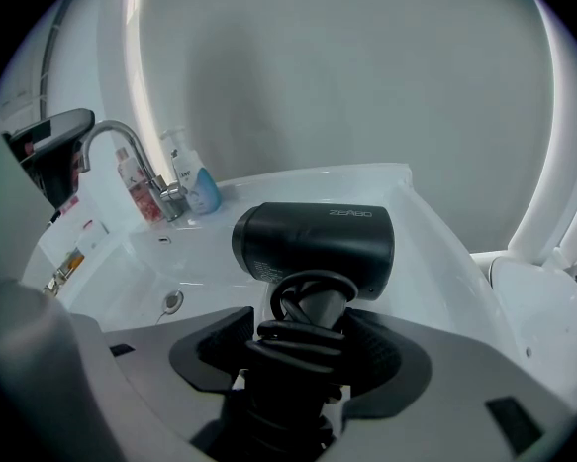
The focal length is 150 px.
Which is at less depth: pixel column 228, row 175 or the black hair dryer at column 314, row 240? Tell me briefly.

I'd say the black hair dryer at column 314, row 240.

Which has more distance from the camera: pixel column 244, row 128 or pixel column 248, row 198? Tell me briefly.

My answer is pixel column 244, row 128.

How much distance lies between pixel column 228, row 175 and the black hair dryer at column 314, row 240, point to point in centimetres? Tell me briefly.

Just about 44.6 cm.

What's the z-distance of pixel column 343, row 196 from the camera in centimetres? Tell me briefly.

It's 25.5 cm away.

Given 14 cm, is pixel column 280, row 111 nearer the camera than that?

No.

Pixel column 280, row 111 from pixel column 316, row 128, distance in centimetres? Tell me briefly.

About 9.8 cm apart.

